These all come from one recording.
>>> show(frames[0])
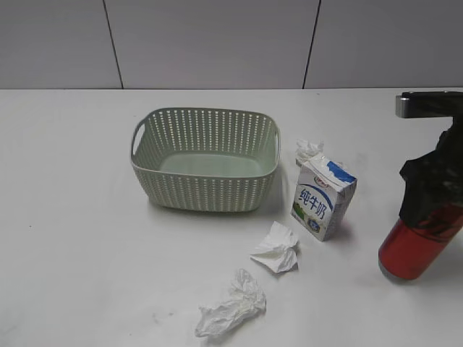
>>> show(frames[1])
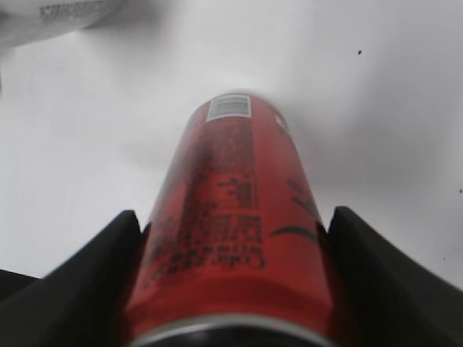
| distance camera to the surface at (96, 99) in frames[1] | 20.7cm |
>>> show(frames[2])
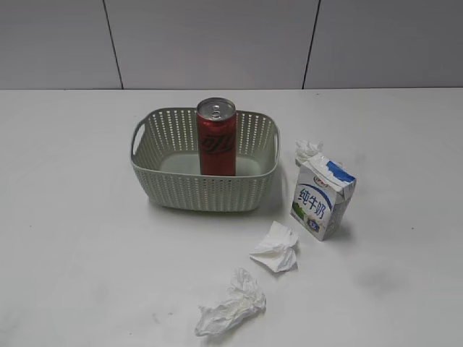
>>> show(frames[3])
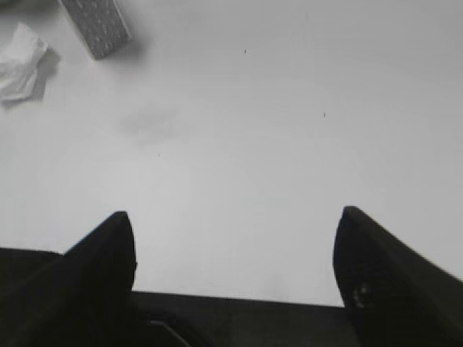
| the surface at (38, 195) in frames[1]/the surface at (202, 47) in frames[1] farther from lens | the surface at (38, 195) in frames[1] |
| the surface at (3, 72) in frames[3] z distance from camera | 33.1cm |
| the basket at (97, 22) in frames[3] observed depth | 31.3cm |
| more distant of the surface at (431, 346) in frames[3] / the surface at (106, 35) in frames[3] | the surface at (106, 35) in frames[3] |
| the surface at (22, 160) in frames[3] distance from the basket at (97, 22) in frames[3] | 13.0cm |
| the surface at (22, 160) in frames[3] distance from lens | 32.9cm |
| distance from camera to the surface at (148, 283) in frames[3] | 29.4cm |
